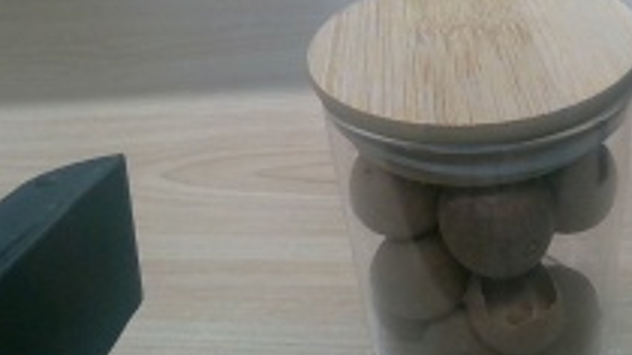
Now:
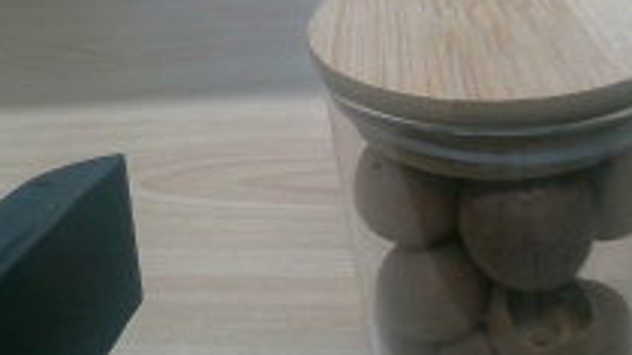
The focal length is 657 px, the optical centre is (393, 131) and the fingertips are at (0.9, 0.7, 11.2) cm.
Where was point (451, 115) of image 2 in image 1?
[423, 136]
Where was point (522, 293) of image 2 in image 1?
[491, 279]
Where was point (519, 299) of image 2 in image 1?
[490, 284]
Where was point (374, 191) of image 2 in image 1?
[366, 192]
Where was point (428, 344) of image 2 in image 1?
[417, 321]
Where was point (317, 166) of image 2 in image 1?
[324, 158]
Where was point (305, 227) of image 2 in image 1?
[313, 215]
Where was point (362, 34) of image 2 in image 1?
[353, 60]
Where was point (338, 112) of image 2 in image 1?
[333, 127]
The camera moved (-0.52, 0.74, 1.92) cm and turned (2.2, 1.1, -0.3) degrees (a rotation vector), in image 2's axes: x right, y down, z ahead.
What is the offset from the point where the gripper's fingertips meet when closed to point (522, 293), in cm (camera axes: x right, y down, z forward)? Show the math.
In image 1: (491, 279)
Lens distortion: small
Corrected for the turn = (491, 279) rotated by (-2.2, -1.1, 0.3) degrees = (478, 306)
Shift in x = 478 − 522 = -44 px
Pixels from centre = 478 − 393 = 85 px
Depth = (focal length × move right − pixels from centre × move ahead) ÷ shift = (657 × (-0.52) − 85 × 1.92) ÷ (-44) = (-341.64 − 163.2) ÷ (-44) = -504.84 ÷ (-44) = 11.5 cm
Right of the camera = (x − centre x) × depth ÷ focal length = (522 − 393) × 11.5 ÷ 657 = 2.3 cm
Down from the camera = (y − centre y) × depth ÷ focal length = (293 − 131) × 11.5 ÷ 657 = 2.8 cm
Offset = (right, down, depth) − fingertips = (2.3, 2.8, 11.5) − (0.9, 0.7, 11.2) = (1.4, 2.1, 0.3) cm
Between the fingers? no
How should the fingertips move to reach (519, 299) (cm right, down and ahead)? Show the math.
In image 1: (490, 284)
Lens distortion: small
Corrected for the turn = (490, 284) rotated by (-2.2, -1.1, 0.3) degrees = (477, 311)
Shift in x = 477 − 519 = -42 px
Pixels from centre = 477 − 393 = 84 px
Depth = (focal length × move right − pixels from centre × move ahead) ÷ shift = (657 × (-0.52) − 84 × 1.92) ÷ (-42) = (-341.64 − 161.28) ÷ (-42) = -502.92 ÷ (-42) = 12.0 cm
Right of the camera = (x − centre x) × depth ÷ focal length = (519 − 393) × 12.0 ÷ 657 = 2.3 cm
Down from the camera = (y − centre y) × depth ÷ focal length = (299 − 131) × 12.0 ÷ 657 = 3.1 cm
Offset = (right, down, depth) − fingertips = (2.3, 3.1, 12.0) − (0.9, 0.7, 11.2) = (1.4, 2.4, 0.8) cm
Between the fingers? no
